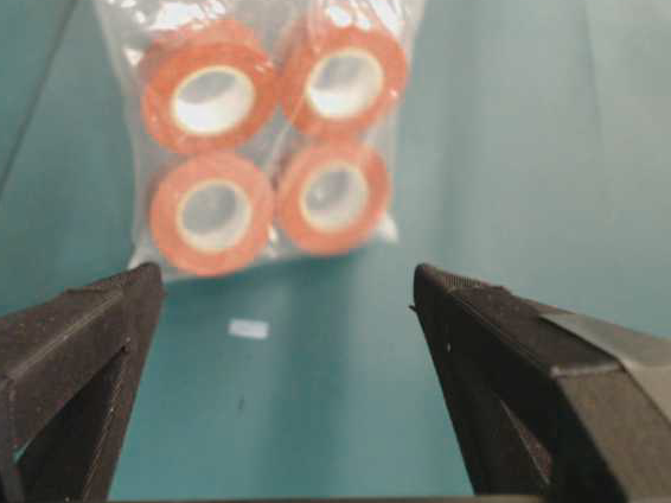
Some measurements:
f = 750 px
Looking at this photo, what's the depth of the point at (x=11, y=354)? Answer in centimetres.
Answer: about 8.9 centimetres
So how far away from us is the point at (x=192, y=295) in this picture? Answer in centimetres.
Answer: about 34.2 centimetres
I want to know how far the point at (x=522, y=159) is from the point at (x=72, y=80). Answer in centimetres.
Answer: about 24.3 centimetres
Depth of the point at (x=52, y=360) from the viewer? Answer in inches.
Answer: about 3.7 inches
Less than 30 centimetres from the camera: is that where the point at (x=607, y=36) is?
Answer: no
